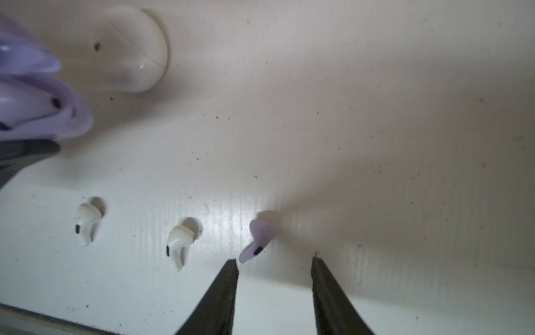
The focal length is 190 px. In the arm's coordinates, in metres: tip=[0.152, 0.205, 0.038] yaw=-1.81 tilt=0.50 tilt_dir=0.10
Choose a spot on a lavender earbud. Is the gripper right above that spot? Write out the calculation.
Lavender earbud: at (262, 232)
Spot straight below the gripper: (280, 244)
Gap right in the picture ~ -0.011 m
Gap up in the picture ~ 0.009 m
Picture right, in the arm's axes = (cos(yaw), sin(yaw)) = (cos(-1.81), sin(-1.81)) = (-0.237, -0.972)
Picture up, in the arm's axes = (-sin(yaw), cos(yaw)) = (0.972, -0.237)
Move = gap right * picture right + gap up * picture up = -0.011 * (-0.237, -0.972) + 0.009 * (0.972, -0.237) = (0.011, 0.009) m
New position = tip + move = (0.152, 0.205) + (0.011, 0.009) = (0.163, 0.214) m
Length of the move = sqrt(0.011**2 + 0.009**2) = 0.014 m
Lined up (within 0.02 m)? 0.014 < 0.02, so yes
